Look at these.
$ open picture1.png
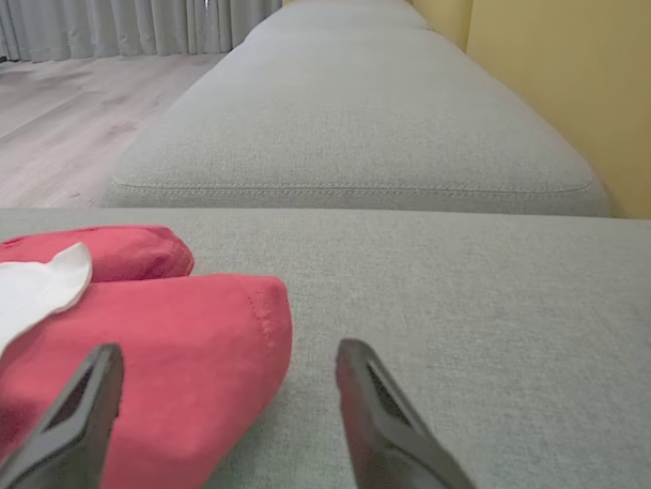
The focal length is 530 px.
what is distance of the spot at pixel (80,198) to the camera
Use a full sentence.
The image puts the spot at pixel (80,198) at a depth of 1.382 meters.
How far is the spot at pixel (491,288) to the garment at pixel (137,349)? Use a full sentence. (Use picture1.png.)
The real-world distance between the spot at pixel (491,288) and the garment at pixel (137,349) is approximately 0.198 meters.
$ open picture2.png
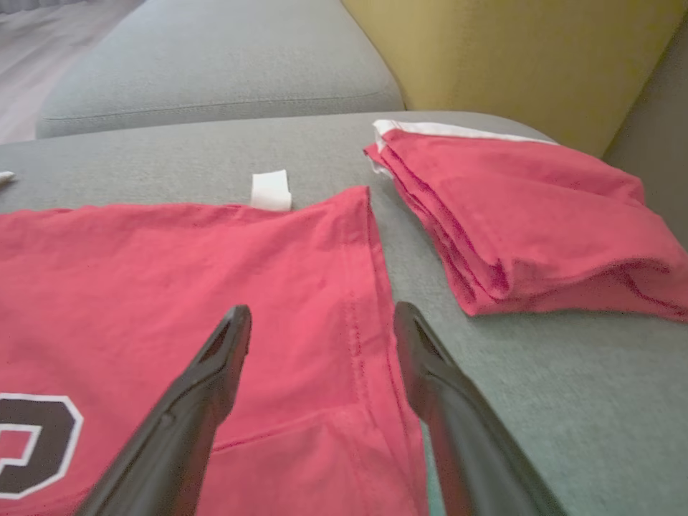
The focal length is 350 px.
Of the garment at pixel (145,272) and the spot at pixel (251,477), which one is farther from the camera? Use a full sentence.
In terms of distance to the camera, between the spot at pixel (251,477) and the garment at pixel (145,272) the larger belongs to the garment at pixel (145,272).
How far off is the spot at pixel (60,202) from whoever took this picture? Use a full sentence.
From the look of it, the spot at pixel (60,202) is 0.232 meters from the camera.
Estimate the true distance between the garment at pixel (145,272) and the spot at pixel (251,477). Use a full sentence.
Measured point to point, the garment at pixel (145,272) and the spot at pixel (251,477) are 0.128 meters apart.
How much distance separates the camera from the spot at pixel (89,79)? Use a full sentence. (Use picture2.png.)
Looking through the camera, the spot at pixel (89,79) is about 0.496 meters away.
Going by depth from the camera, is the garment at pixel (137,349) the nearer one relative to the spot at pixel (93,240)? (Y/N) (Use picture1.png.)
Y.
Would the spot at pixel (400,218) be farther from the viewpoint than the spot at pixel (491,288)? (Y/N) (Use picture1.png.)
Y.
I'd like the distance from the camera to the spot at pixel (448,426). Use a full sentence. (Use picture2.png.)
The scene depth at the spot at pixel (448,426) is 0.069 meters.
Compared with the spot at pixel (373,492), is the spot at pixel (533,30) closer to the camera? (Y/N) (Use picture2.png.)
N.
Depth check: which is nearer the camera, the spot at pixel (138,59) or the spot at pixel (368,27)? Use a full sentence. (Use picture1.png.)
When the spot at pixel (138,59) and the spot at pixel (368,27) are compared by distance to the camera, the closer is the spot at pixel (368,27).
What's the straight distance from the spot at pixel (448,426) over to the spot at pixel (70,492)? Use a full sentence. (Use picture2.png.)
Taking depth into account, the spot at pixel (448,426) and the spot at pixel (70,492) are 0.145 meters apart.
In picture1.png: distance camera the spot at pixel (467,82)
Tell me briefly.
The spot at pixel (467,82) sits 0.859 meters from the camera.
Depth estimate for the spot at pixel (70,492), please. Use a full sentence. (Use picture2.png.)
The camera is separated from the spot at pixel (70,492) by 0.117 meters.
